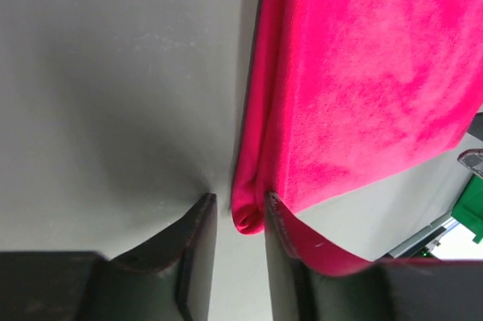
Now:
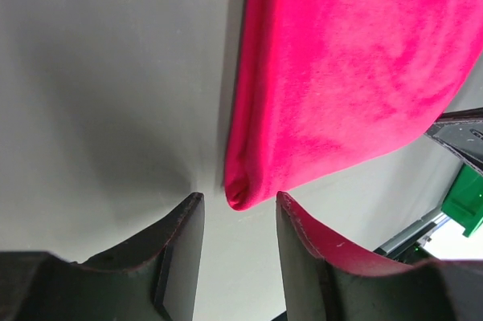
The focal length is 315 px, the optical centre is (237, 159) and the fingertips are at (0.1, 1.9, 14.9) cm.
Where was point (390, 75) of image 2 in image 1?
[400, 101]
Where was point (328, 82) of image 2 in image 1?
[336, 113]
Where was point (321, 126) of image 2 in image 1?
[329, 154]
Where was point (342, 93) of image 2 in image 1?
[351, 123]
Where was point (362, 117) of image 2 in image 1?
[372, 144]
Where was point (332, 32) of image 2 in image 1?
[341, 66]
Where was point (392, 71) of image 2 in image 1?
[402, 96]
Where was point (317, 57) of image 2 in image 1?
[325, 91]
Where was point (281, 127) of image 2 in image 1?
[287, 157]
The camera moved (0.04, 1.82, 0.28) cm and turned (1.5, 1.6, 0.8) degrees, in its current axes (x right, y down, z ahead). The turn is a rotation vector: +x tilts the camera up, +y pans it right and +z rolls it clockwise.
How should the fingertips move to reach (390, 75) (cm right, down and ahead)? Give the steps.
Same point in image 1: (400, 101)
Lens distortion: small
Without the rotation = (400, 101) rotated by (-1.5, -1.6, -0.8) degrees = (388, 108)
Disparity in y = 108 - 75 = 33 px
Pixels from centre = 108 - 159 = -51 px
Depth = (focal length * move down - pixels from centre * move ahead) / disparity = (315 * 1.82 - (-51) * 0.28) / 33 = (573.3 - (-14.28)) / 33 = 587.58 / 33 = 17.8 cm
Right of the camera = (x - centre x) * depth / focal length = (390 - 237) * 17.8 / 315 = 8.6 cm
Down from the camera = (y - centre y) * depth / focal length = (75 - 159) * 17.8 / 315 = -4.7 cm
From the fingertips = (right, down, depth) - fingertips = (8.6, -4.7, 17.8) - (0.1, 1.9, 14.9) = (8.5, -6.6, 2.9) cm
Between the fingers? no
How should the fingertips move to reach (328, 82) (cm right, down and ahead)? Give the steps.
Same point in image 1: (336, 113)
Lens distortion: small
Without the rotation = (336, 113) rotated by (-1.5, -1.6, -0.8) degrees = (326, 120)
Disparity in y = 120 - 82 = 38 px
Pixels from centre = 120 - 159 = -39 px
Depth = (focal length * move down - pixels from centre * move ahead) / disparity = (315 * 1.82 - (-39) * 0.28) / 38 = (573.3 - (-10.92)) / 38 = 584.22 / 38 = 15.4 cm
Right of the camera = (x - centre x) * depth / focal length = (328 - 237) * 15.4 / 315 = 4.4 cm
Down from the camera = (y - centre y) * depth / focal length = (82 - 159) * 15.4 / 315 = -3.8 cm
From the fingertips = (right, down, depth) - fingertips = (4.4, -3.8, 15.4) - (0.1, 1.9, 14.9) = (4.3, -5.7, 0.5) cm
Between the fingers? no
